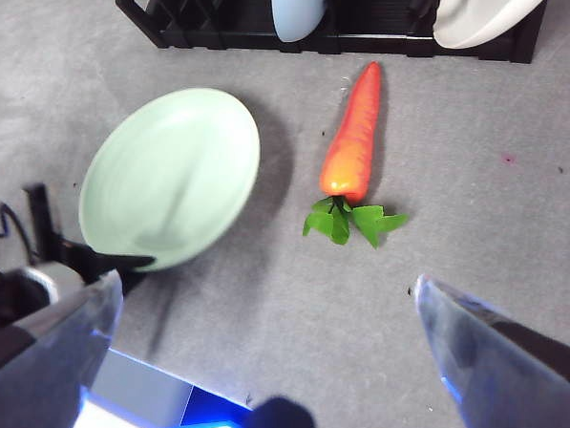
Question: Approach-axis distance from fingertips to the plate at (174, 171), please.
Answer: Approx. 0.314 m.

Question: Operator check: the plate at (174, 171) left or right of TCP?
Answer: The plate at (174, 171)? left.

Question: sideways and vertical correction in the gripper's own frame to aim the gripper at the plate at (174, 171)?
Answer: You'd move 0.101 m to the left and 0.058 m down.

